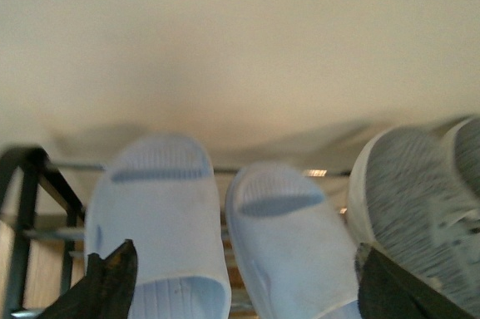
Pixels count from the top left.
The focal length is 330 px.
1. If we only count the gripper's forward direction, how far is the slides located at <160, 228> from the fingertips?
Roughly 86 mm ahead of the tips.
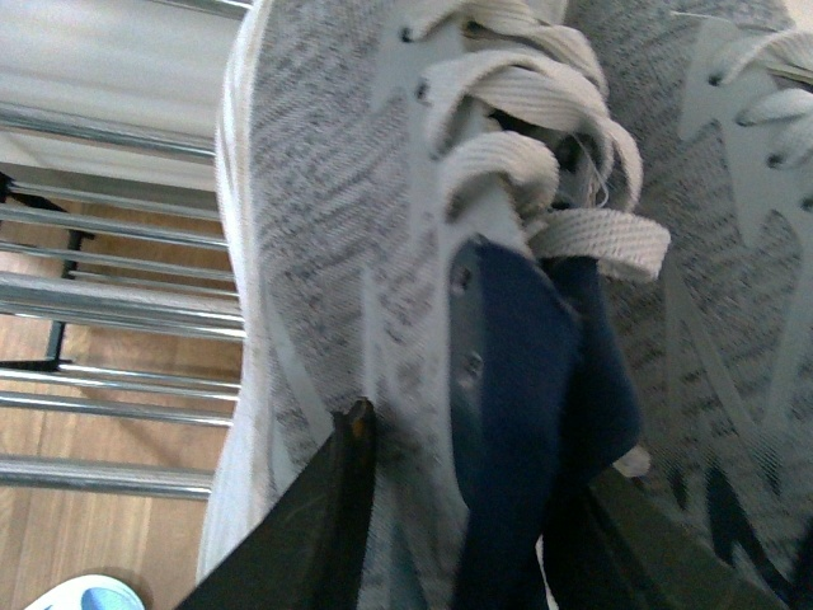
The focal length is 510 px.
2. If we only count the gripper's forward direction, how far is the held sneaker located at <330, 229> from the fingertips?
Roughly 25 mm ahead of the tips.
